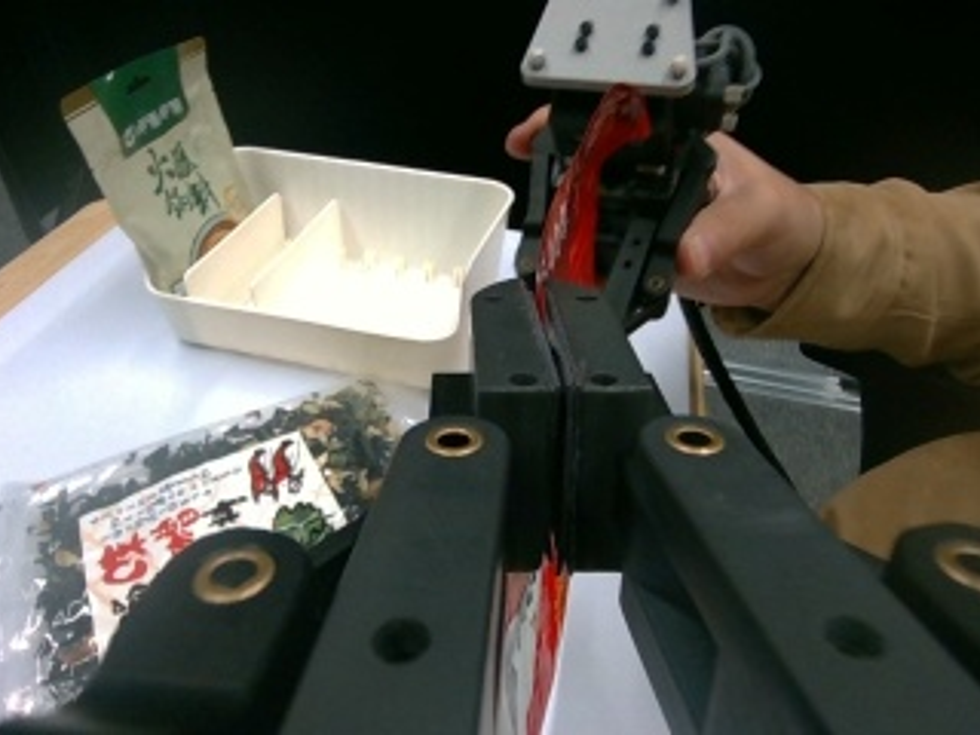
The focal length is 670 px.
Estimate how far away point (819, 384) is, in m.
1.50
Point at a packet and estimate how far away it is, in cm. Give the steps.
Position in the image: (145, 117)
Edge pixels: (126, 64), (215, 242)
Size in pixels = sqrt((215 - 126)^2 + (242 - 64)^2) = 199 px
Actual size: about 12.5 cm
Depth = focal length * actual size / size in pixels = 670 * 12.5 / 199 = 42.1 cm
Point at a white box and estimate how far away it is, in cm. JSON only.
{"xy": [335, 286], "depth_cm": 52.5}
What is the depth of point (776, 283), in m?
0.32
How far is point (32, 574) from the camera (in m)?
0.32
